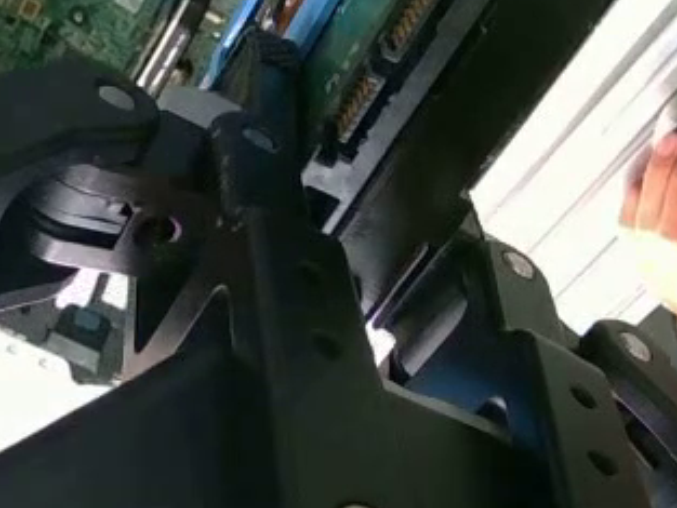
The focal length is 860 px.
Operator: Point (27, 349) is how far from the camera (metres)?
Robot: Somewhere near 0.380 m.
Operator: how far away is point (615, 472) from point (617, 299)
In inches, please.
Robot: Just about 20.7 in.
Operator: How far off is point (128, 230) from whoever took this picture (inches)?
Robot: Approximately 4.3 in.
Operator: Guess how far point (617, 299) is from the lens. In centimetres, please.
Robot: 59.0 cm, roughly.
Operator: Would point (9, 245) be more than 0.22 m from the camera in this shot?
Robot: no
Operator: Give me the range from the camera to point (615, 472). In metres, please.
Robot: It's about 0.089 m away.
